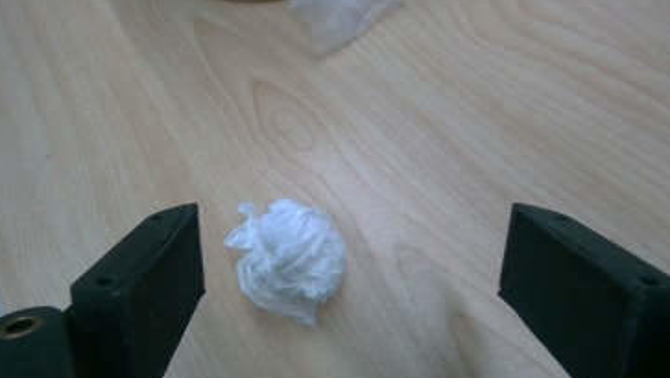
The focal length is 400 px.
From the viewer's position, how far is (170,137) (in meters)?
0.172

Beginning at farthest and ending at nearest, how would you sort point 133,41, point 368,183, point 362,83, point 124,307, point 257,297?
point 133,41, point 362,83, point 368,183, point 257,297, point 124,307

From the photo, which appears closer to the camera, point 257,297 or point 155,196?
point 257,297

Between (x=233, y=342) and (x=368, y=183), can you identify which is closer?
(x=233, y=342)

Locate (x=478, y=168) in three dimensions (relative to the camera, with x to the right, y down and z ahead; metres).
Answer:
(0.055, -0.008, 0.155)

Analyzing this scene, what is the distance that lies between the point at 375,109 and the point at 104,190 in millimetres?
118

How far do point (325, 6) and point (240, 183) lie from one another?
0.093m

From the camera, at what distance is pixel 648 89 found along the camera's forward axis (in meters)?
0.164

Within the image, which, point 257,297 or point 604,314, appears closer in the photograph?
point 604,314

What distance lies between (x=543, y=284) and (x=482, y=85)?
11.0 cm

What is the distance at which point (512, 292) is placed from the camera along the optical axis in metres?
0.095

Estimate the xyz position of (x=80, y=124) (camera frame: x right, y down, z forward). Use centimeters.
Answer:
(-11.7, -3.0, 18.0)

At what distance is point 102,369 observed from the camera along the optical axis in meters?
0.063

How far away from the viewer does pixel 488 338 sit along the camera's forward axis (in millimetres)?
128

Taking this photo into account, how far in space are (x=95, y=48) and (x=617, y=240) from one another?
24.5cm

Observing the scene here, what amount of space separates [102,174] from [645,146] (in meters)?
0.215

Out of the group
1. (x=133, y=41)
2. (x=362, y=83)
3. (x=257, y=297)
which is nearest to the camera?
(x=257, y=297)

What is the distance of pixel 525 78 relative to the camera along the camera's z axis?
0.172m

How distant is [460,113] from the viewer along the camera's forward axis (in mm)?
166

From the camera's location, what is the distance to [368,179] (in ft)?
0.513

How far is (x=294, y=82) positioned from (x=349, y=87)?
0.083ft

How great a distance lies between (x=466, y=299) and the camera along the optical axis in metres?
0.134

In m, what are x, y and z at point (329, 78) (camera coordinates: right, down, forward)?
(-0.003, -0.049, 0.180)
